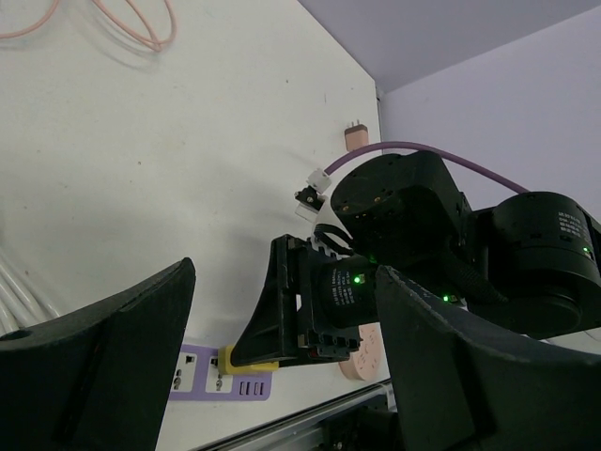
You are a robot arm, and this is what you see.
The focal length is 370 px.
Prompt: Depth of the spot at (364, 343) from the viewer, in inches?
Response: Somewhere near 24 inches.

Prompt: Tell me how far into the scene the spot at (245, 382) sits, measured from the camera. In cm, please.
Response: 39 centimeters or so.

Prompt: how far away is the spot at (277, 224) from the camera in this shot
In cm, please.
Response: Around 52 centimeters.

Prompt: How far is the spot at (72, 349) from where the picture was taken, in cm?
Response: Depth: 7 centimeters.

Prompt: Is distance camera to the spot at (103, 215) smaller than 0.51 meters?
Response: Yes.

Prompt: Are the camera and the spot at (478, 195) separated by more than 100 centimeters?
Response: No.

